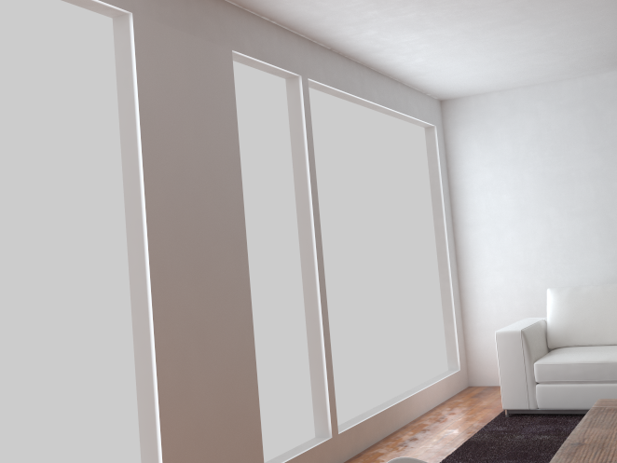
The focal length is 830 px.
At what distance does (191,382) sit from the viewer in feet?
11.7

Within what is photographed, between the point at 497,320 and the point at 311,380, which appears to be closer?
the point at 311,380

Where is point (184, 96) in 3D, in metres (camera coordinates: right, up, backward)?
(-0.56, 0.61, -3.71)

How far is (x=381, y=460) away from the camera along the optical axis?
4807mm

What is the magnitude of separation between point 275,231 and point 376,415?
3796 millimetres

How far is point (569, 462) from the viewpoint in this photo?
5.13ft

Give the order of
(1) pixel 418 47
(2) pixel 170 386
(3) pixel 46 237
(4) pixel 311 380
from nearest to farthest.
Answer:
(2) pixel 170 386
(4) pixel 311 380
(1) pixel 418 47
(3) pixel 46 237

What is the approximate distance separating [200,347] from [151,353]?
1.07 feet

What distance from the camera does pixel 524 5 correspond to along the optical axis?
182 inches

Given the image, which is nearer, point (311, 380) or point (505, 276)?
point (311, 380)

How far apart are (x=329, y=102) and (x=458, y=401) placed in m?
3.72

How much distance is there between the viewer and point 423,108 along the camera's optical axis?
6854mm

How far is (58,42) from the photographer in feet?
26.3

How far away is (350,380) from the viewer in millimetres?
8488

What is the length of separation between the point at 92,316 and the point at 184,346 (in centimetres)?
490

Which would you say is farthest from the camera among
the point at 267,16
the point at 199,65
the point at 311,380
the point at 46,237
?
the point at 46,237

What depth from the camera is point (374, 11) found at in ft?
14.8

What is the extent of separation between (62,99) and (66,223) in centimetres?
124

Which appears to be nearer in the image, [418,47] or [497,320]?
[418,47]

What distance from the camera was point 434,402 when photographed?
20.9 ft

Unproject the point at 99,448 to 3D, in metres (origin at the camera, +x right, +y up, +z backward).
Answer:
(-1.94, -2.01, -7.74)

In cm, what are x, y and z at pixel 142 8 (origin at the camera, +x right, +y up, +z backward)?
(-71, 95, -348)

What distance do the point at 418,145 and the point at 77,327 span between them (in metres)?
3.96
